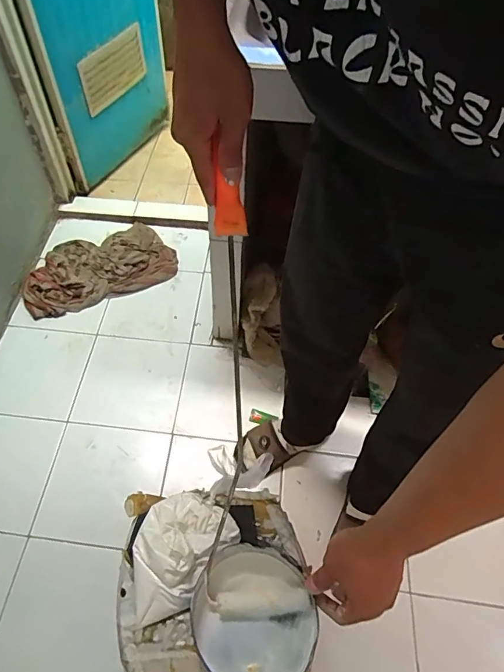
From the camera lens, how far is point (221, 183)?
0.433 m

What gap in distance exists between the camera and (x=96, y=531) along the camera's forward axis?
1.059 meters

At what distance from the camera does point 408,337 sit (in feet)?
2.450

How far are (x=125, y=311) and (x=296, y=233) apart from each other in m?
0.861

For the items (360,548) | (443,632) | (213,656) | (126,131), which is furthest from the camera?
(126,131)

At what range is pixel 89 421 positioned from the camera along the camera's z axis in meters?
1.196

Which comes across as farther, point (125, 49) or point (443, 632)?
point (125, 49)

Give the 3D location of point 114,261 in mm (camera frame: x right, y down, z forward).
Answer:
(-488, -261, 1515)

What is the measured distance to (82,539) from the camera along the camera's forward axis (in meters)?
1.040

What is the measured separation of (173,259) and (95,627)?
3.637ft

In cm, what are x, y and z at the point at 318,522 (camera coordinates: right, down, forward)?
(15.8, 45.9, 109.3)

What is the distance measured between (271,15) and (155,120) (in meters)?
1.893

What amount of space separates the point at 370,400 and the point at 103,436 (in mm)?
753

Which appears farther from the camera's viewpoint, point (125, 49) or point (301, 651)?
point (125, 49)

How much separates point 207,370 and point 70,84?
1.119 meters

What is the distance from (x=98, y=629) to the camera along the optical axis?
0.965m

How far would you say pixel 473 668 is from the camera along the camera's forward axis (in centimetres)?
95.0

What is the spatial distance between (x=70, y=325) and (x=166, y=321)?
30.7 centimetres

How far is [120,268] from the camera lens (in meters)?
1.492

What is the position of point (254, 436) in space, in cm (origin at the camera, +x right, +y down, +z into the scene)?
(0.1, 26.6, 116.4)

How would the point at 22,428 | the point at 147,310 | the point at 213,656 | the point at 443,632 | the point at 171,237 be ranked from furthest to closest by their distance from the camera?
the point at 171,237
the point at 147,310
the point at 22,428
the point at 443,632
the point at 213,656

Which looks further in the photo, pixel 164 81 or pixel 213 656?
pixel 164 81

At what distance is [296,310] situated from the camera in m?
0.809
